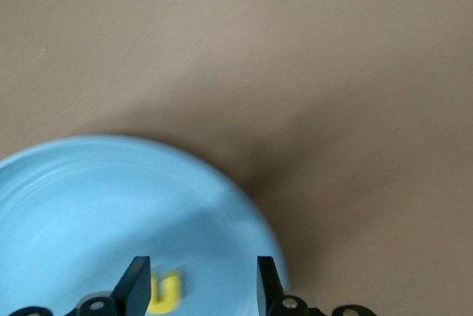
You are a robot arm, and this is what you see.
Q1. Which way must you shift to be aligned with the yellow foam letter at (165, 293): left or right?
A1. From what I can see, left.

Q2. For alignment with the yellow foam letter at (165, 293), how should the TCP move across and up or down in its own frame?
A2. Shift 1.0 inches left and 1.1 inches down.

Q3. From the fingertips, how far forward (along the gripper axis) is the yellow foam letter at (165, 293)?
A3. Still 1.3 inches.

